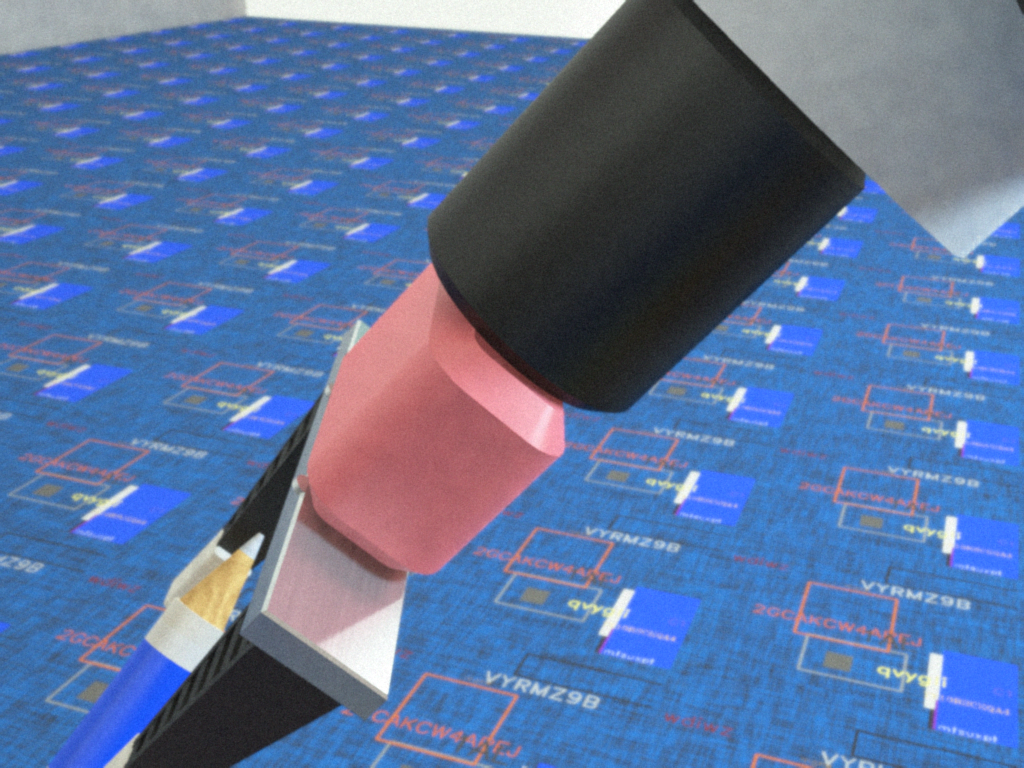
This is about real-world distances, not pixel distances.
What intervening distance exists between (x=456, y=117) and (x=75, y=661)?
2.224 metres

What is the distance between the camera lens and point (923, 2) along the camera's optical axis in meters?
0.147

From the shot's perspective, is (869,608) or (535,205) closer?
(535,205)

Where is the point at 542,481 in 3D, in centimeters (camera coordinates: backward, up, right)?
(-116.7, -9.0, 2.8)

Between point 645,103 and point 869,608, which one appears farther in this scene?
point 869,608

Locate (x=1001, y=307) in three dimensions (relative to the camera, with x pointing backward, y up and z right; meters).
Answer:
(-1.689, 0.102, 0.656)

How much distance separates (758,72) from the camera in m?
0.171

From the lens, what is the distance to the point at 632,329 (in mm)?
186

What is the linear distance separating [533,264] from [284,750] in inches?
26.82

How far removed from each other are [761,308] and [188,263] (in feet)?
2.635

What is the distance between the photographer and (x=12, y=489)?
1.128 metres

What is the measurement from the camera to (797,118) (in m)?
0.172

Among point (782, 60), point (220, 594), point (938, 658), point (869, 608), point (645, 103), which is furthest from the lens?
point (869, 608)

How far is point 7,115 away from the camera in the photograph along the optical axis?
2838 millimetres

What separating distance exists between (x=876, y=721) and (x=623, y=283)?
29.05 inches

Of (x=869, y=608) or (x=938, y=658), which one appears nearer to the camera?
(x=938, y=658)

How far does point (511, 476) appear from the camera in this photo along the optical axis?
0.627ft

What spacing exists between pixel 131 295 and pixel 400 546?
5.051ft

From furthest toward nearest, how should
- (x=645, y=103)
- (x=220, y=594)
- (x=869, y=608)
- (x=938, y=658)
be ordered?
(x=869, y=608), (x=938, y=658), (x=220, y=594), (x=645, y=103)

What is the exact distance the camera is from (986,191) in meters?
0.165

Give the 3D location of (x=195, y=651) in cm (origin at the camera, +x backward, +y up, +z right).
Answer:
(-25.0, -5.3, -6.3)

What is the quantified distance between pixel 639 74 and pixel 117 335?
1419 mm

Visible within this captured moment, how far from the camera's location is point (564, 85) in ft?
0.612
